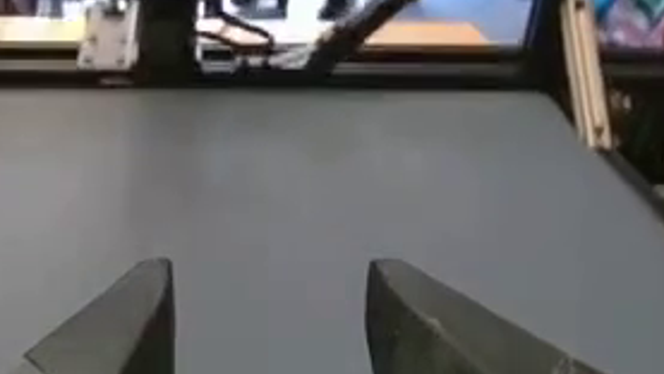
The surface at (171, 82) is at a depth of 71.9 cm.
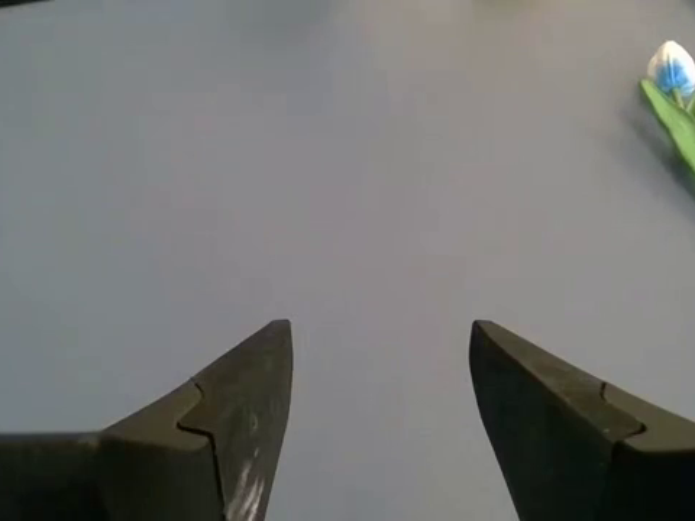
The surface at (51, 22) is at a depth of 47.5 cm.
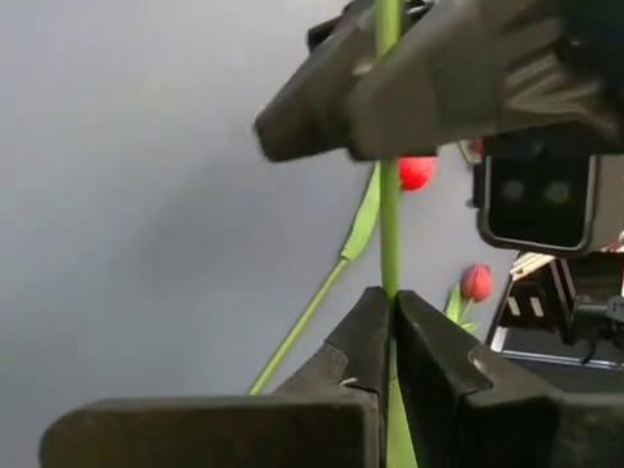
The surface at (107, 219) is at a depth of 21.5 cm.
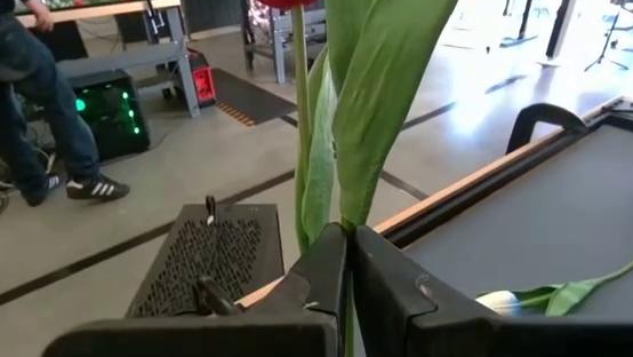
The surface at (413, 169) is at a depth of 208.7 cm.
